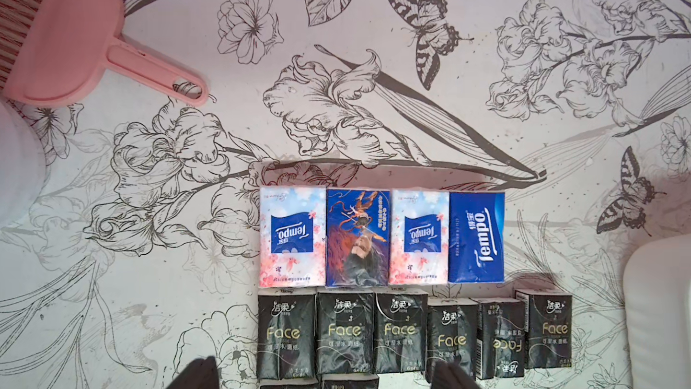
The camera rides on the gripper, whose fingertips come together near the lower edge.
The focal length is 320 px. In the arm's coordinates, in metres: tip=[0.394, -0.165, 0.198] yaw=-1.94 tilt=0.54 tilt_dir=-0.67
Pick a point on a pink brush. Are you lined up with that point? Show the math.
Pink brush: at (27, 20)
Spot straight below the gripper: (293, 276)
Gap right in the picture ≈ -0.199 m
Gap up in the picture ≈ 0.181 m
Picture right, in the arm's axes = (cos(yaw), sin(yaw)) = (cos(-1.94), sin(-1.94)) = (-0.361, -0.933)
Picture up, in the arm's axes = (-sin(yaw), cos(yaw)) = (0.933, -0.361)
Move = gap right × picture right + gap up × picture up = -0.199 × (-0.361, -0.933) + 0.181 × (0.933, -0.361) = (0.241, 0.120) m
Goal = tip + move = (0.394, -0.165) + (0.241, 0.120) = (0.635, -0.045) m
Length of the move = √(0.241² + 0.120²) = 0.269 m
Lined up (within 0.02 m)? 0.269 ≥ 0.02, so no
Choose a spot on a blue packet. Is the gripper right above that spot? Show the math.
Blue packet: at (477, 208)
Spot straight below the gripper: (293, 276)
Gap right in the picture ≈ 0.154 m
Gap up in the picture ≈ 0.049 m
Picture right, in the arm's axes = (cos(yaw), sin(yaw)) = (cos(-1.94), sin(-1.94)) = (-0.361, -0.933)
Picture up, in the arm's axes = (-sin(yaw), cos(yaw)) = (0.933, -0.361)
Move = gap right × picture right + gap up × picture up = 0.154 × (-0.361, -0.933) + 0.049 × (0.933, -0.361) = (-0.010, -0.161) m
Goal = tip + move = (0.394, -0.165) + (-0.010, -0.161) = (0.384, -0.326) m
Length of the move = √((-0.010)² + (-0.161)²) = 0.161 m
Lined up (within 0.02 m)? 0.161 ≥ 0.02, so no
